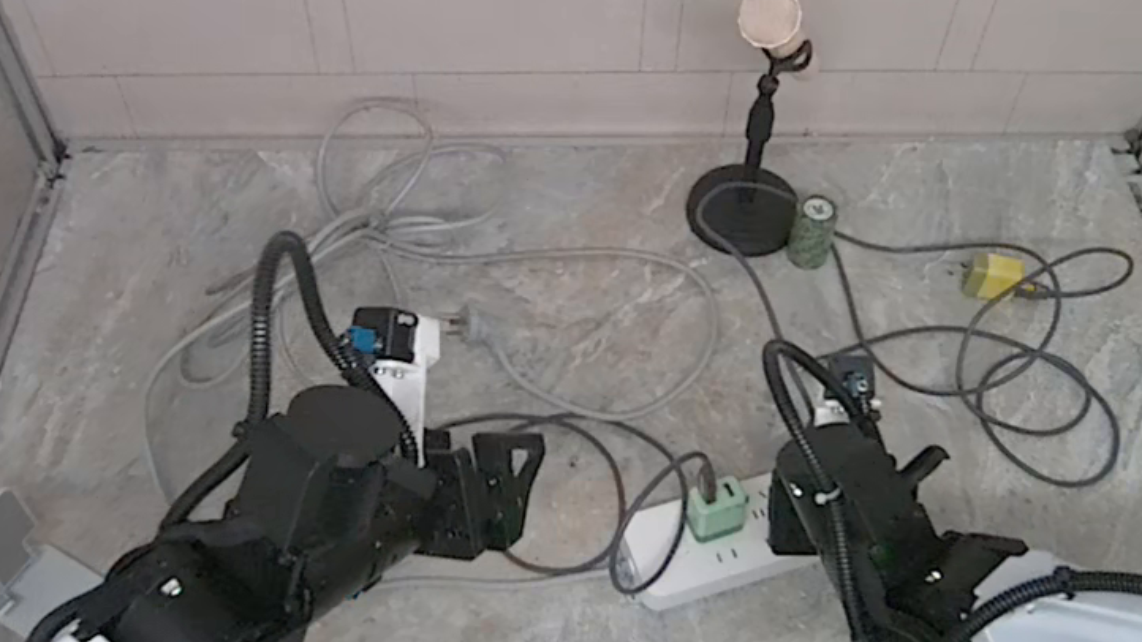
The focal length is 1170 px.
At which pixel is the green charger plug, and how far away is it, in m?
(726, 513), 0.873 m
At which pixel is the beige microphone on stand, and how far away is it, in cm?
(742, 207), 114.0 cm
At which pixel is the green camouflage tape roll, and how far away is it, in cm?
(812, 228), 107.0 cm
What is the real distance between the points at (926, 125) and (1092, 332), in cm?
28.8
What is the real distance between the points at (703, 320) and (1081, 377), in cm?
33.6
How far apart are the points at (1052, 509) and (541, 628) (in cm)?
42.7
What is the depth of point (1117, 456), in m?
0.98
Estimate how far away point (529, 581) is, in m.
0.92
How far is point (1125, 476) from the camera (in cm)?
97.0
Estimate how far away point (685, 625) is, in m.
0.89
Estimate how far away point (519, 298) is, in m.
1.09
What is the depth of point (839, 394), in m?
0.77
